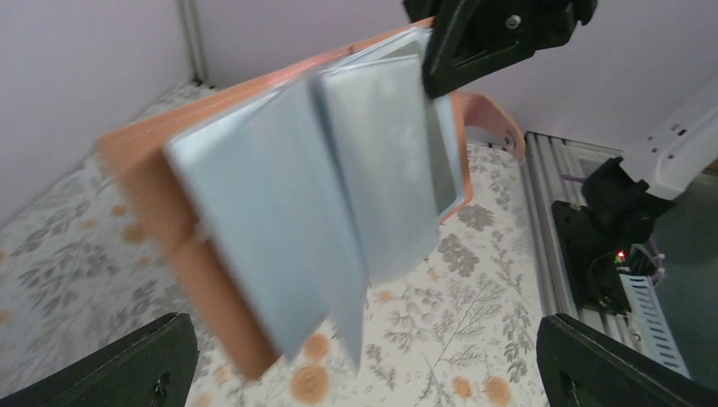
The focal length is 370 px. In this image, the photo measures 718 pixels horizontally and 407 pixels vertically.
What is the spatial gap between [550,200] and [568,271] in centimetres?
15.2

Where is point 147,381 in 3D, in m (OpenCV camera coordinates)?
(-0.045, 0.038, 0.077)

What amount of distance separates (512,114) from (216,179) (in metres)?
0.759

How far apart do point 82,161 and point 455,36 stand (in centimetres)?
62.3

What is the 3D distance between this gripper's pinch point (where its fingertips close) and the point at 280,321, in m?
0.045

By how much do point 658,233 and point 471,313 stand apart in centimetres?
38.3

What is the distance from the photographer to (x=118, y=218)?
49.9cm

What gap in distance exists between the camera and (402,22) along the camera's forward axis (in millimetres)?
673

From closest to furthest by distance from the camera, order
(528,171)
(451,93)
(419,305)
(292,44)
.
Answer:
(451,93) < (419,305) < (528,171) < (292,44)

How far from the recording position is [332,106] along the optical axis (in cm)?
13.4

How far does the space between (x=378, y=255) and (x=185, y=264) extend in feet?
0.269

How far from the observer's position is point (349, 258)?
0.495ft

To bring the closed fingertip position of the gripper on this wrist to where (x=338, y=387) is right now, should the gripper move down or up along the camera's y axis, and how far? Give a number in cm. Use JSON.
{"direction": "down", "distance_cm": 15.7}

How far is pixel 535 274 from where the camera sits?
0.513 meters

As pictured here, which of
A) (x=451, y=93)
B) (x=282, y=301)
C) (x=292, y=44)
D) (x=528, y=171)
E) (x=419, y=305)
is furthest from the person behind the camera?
(x=292, y=44)

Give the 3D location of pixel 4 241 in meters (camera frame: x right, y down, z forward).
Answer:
(-0.445, 0.048, 0.454)

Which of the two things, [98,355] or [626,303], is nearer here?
[98,355]

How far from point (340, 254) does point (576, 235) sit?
502 millimetres

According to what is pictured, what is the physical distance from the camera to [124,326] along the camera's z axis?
398 millimetres

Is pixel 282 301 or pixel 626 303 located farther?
pixel 626 303

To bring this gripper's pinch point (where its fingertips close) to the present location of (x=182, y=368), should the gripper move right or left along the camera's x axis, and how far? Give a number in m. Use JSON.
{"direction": "left", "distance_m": 0.046}

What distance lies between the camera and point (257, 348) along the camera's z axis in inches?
5.05

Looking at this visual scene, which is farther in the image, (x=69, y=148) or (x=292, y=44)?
(x=292, y=44)

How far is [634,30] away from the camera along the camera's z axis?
61.4 cm

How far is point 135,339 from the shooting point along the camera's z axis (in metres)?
0.075

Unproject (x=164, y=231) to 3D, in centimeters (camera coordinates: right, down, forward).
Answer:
(-5.5, 0.8, 10.2)

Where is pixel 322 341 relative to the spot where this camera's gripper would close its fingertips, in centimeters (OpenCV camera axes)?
(-4.5, 12.2, 31.8)
